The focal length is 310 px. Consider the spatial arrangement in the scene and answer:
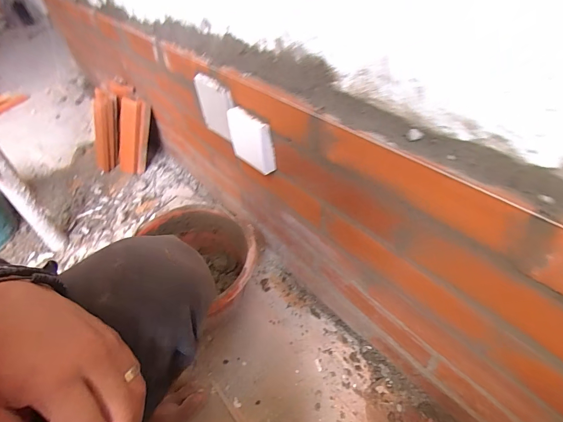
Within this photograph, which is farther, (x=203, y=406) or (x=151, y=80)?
(x=151, y=80)

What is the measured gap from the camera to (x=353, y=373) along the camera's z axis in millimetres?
536

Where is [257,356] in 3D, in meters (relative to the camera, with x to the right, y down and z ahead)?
(-0.044, 0.269, 0.573)

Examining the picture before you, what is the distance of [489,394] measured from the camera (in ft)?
1.21

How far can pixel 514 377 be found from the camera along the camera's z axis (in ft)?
1.07

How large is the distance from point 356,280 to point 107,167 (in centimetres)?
96.2

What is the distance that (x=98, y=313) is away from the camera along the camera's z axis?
0.25 metres

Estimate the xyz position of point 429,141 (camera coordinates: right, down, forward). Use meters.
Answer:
(0.141, -0.066, 0.294)

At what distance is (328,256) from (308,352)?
189 millimetres

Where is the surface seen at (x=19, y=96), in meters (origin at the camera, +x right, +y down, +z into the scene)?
(-1.415, -0.621, 1.673)

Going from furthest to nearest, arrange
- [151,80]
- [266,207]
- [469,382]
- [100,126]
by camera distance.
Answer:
[100,126] > [151,80] > [266,207] > [469,382]

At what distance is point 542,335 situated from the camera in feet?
0.91

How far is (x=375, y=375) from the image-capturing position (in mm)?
528

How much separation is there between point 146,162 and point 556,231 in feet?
3.62

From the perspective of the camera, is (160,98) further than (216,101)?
Yes

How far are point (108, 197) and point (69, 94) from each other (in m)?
1.11

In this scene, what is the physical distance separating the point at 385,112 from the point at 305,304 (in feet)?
1.42

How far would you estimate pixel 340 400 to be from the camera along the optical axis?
0.51 metres

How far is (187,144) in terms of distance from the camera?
88.2cm

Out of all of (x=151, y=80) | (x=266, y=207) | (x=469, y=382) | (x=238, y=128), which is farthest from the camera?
(x=151, y=80)

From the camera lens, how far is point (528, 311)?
275 mm

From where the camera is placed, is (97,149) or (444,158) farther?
(97,149)

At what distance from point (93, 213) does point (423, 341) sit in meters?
0.90
